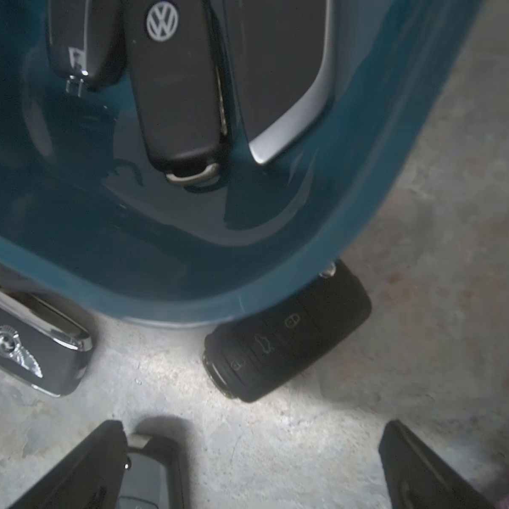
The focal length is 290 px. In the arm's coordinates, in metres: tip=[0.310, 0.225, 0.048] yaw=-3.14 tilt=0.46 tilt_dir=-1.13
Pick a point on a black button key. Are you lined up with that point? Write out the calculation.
Black button key: pixel (289, 334)
Going straight down, the gripper lands at: (263, 401)
Error right in the image ≈ 0.010 m
Error up in the image ≈ 0.027 m
Image right, in the arm's axes = (cos(yaw), sin(yaw)) = (cos(-3.14), sin(-3.14)) = (-1.000, -0.002)
Image up, in the arm's axes = (-sin(yaw), cos(yaw)) = (0.002, -1.000)
Move = error right · image right + error up · image up = 0.010 · (-1.000, -0.002) + 0.027 · (0.002, -1.000) = (-0.010, -0.027) m
Goal = tip + move = (0.310, 0.225) + (-0.010, -0.027) = (0.300, 0.198) m
Distance to move = √((-0.010)² + (-0.027)²) = 0.029 m
Lined up (within 0.02 m)? 0.029 ≥ 0.02, so no
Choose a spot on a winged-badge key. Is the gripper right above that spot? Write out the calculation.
Winged-badge key: pixel (22, 339)
Going straight down, the gripper lands at: (263, 401)
Error right in the image ≈ -0.114 m
Error up in the image ≈ 0.016 m
Image right, in the arm's axes = (cos(yaw), sin(yaw)) = (cos(-3.14), sin(-3.14)) = (-1.000, -0.002)
Image up, in the arm's axes = (-sin(yaw), cos(yaw)) = (0.002, -1.000)
Move = error right · image right + error up · image up = -0.114 · (-1.000, -0.002) + 0.016 · (0.002, -1.000) = (0.114, -0.016) m
Goal = tip + move = (0.310, 0.225) + (0.114, -0.016) = (0.424, 0.209) m
Distance to move = √(0.114² + (-0.016)²) = 0.115 m
Lined up (within 0.02 m)? 0.115 ≥ 0.02, so no
